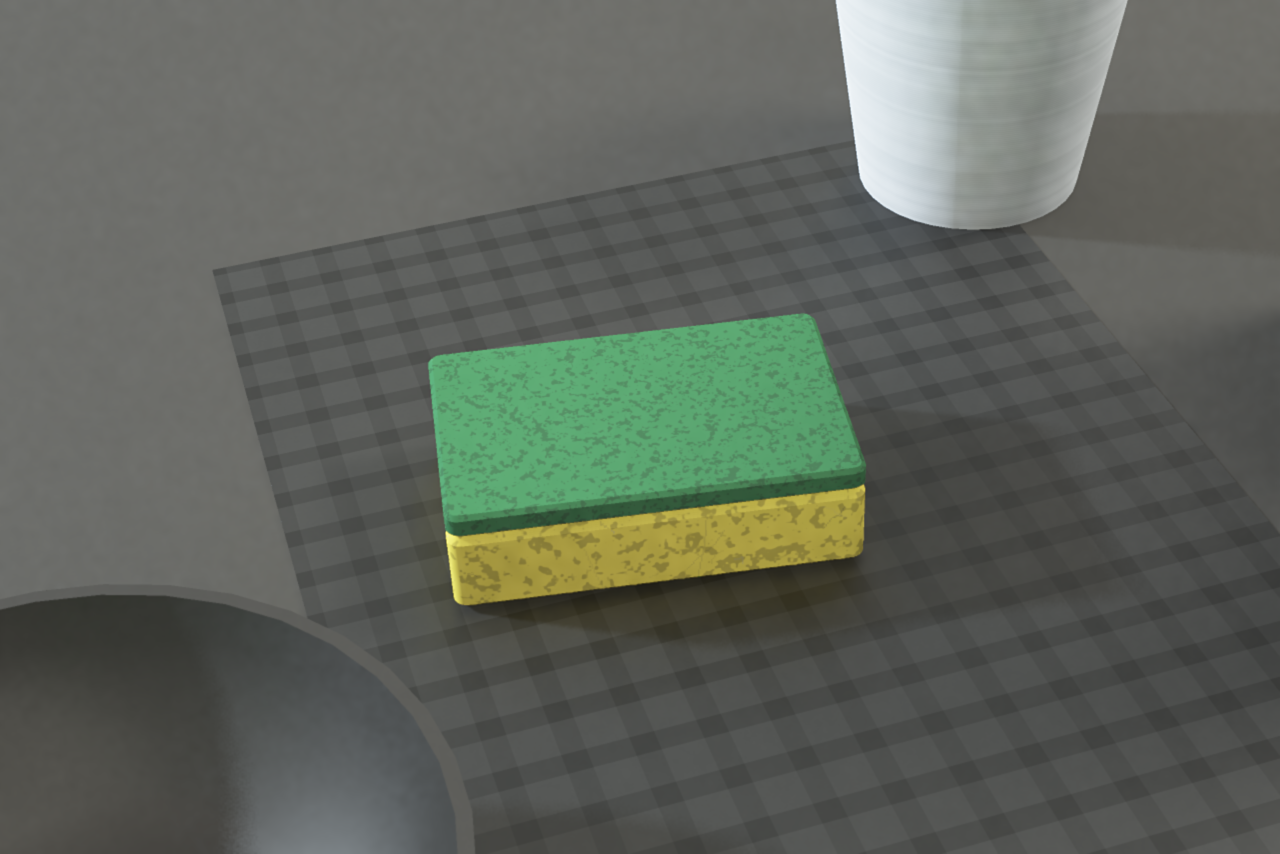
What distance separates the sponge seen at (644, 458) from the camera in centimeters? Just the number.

45.9

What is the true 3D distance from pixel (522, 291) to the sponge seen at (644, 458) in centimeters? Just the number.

11.3

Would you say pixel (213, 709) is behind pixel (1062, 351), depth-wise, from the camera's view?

no

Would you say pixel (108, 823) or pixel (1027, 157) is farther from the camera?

pixel (1027, 157)

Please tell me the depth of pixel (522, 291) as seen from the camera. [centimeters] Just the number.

55.8

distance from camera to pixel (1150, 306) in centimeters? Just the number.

54.2

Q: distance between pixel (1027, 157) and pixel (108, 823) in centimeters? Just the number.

29.4

